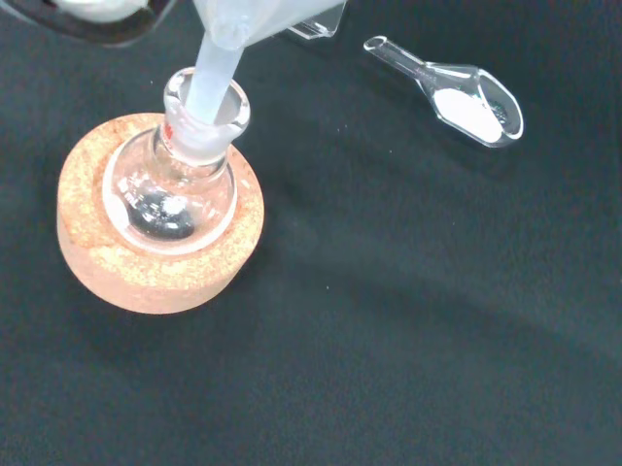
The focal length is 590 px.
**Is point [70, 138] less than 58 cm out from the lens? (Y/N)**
Y.

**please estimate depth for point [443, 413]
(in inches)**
10.9 in.

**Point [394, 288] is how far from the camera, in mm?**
293 mm.

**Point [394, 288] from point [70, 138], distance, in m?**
0.164 m.

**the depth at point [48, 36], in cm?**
27.5 cm.

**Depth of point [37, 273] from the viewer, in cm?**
23.2 cm.

